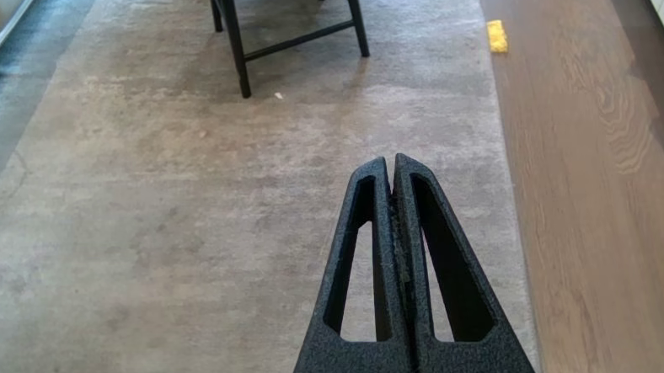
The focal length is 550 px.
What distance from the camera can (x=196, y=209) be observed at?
1434mm

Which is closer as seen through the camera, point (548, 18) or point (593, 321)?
point (593, 321)

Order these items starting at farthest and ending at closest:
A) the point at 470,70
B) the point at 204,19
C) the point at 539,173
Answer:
the point at 204,19
the point at 470,70
the point at 539,173

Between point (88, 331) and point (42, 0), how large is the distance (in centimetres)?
155.7

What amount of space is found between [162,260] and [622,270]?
3.523 feet

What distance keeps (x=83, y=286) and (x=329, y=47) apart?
1.032m

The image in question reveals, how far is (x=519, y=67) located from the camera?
164.3 centimetres

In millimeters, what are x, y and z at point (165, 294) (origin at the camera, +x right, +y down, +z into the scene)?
(-390, 254, 1283)

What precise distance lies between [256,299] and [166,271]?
24.6 cm

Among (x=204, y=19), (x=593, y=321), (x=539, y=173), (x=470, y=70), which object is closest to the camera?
(x=593, y=321)

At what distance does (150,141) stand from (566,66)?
1256 millimetres

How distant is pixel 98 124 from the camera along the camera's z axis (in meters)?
1.692

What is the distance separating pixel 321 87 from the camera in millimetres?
1680

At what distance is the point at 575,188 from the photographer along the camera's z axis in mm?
1344

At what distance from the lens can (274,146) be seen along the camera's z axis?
154.2 cm

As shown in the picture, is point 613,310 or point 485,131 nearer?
point 613,310

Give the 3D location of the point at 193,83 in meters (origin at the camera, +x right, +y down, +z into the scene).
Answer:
(-0.442, -0.328, 1.763)

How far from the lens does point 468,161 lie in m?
1.431

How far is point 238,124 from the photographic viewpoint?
5.310 feet

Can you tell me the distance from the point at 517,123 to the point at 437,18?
534mm

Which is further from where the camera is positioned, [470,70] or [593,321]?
[470,70]

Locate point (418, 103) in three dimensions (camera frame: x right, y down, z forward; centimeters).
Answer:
(25.1, -23.9, 158.5)

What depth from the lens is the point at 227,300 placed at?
1254 millimetres
